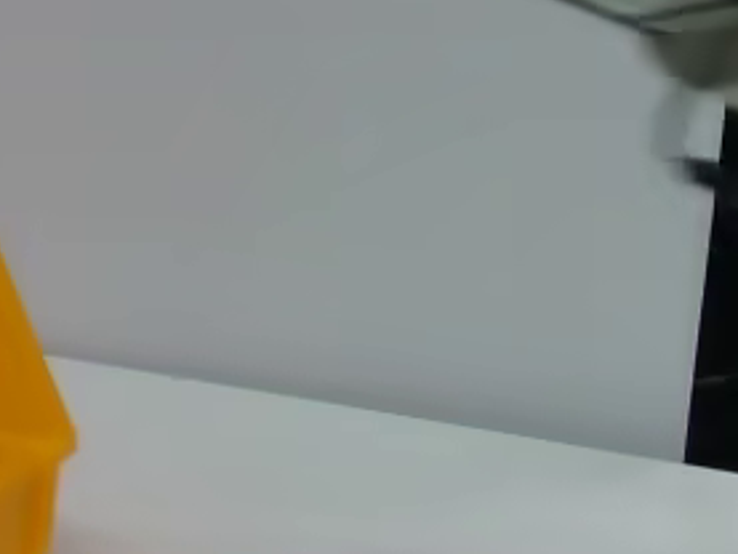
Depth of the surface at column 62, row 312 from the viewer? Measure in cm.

Approximately 85.5cm.

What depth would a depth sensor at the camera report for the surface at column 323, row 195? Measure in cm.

Approximately 81.3cm.

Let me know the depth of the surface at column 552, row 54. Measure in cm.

Approximately 77.8cm.

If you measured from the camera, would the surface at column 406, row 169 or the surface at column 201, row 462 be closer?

The surface at column 201, row 462.

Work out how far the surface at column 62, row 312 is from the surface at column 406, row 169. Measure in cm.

Approximately 20.1cm.

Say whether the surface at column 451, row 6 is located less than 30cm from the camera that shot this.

Nope.

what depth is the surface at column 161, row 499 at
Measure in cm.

Approximately 64.3cm.

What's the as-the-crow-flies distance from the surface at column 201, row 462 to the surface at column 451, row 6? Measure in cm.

Approximately 25.5cm.

